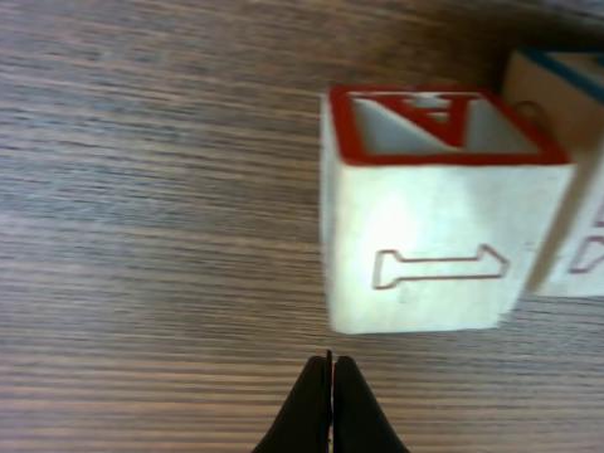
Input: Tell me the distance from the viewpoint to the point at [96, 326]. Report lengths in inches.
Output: 4.2
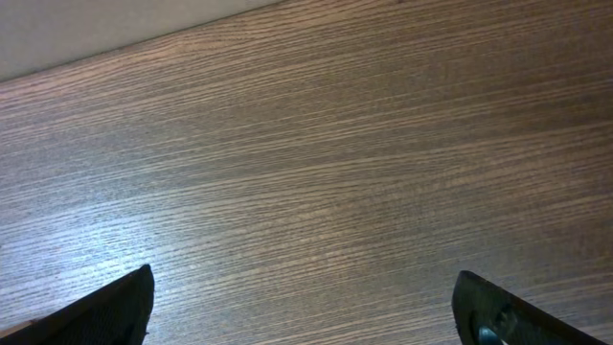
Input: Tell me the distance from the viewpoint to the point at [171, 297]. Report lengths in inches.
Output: 7.7
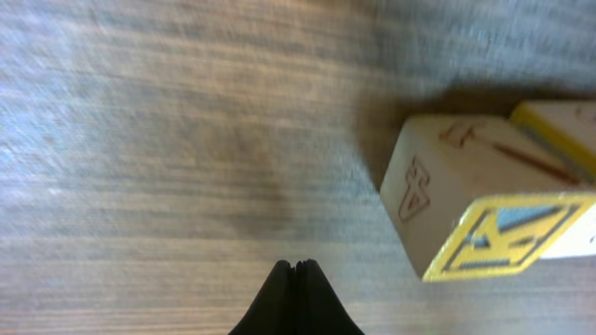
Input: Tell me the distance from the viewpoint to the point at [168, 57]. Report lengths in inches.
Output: 2.4
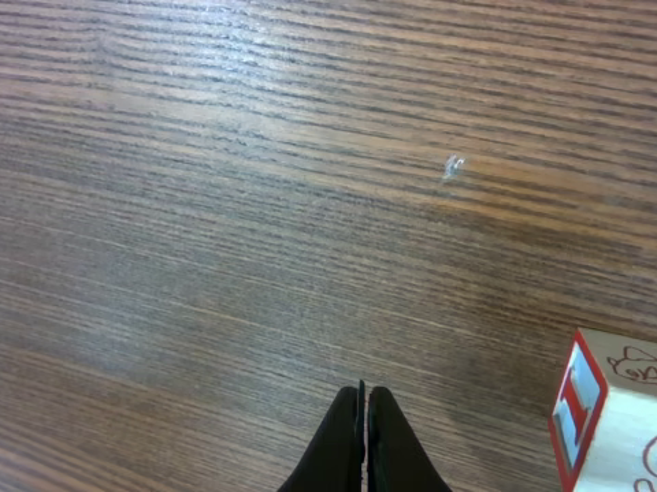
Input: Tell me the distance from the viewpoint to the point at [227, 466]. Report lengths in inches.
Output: 6.1
